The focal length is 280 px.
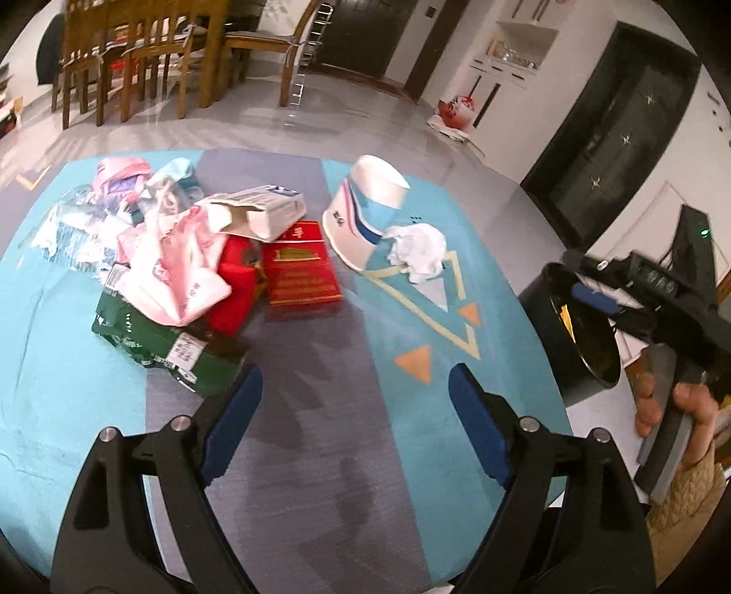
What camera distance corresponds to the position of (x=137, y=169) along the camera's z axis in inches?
7.62

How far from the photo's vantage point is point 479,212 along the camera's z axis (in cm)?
131.6

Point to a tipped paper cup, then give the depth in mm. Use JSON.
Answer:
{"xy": [366, 215], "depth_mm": 233}

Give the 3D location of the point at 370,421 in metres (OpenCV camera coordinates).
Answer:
(0.011, 0.096, 0.199)

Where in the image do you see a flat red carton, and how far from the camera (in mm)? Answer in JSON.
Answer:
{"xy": [302, 270], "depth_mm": 222}

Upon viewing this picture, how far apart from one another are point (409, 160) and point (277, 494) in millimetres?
1578

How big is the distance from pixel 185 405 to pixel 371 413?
0.138 meters

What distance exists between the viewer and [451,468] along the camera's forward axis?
194 millimetres

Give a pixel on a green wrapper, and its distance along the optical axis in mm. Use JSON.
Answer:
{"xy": [151, 338], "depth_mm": 122}

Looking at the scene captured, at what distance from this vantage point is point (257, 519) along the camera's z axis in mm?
125

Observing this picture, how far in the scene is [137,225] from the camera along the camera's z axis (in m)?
0.165

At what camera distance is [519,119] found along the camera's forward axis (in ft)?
5.379

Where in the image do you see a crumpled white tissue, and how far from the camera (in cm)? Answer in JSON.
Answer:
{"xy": [418, 251], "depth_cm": 29.9}

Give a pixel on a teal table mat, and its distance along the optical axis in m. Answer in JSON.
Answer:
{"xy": [457, 320], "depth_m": 0.297}

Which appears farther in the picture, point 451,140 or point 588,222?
point 451,140

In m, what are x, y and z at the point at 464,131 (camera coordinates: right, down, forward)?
(1.027, -1.551, 2.191)

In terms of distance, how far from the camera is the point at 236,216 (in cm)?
16.4

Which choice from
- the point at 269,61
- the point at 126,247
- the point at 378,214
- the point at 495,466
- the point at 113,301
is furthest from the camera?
the point at 269,61

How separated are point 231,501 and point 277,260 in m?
0.180

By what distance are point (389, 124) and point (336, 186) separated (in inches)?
70.78

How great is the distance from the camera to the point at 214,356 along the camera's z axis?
0.129m

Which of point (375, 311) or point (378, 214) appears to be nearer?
point (378, 214)

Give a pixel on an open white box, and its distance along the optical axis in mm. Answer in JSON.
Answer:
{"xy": [265, 213], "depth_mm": 166}
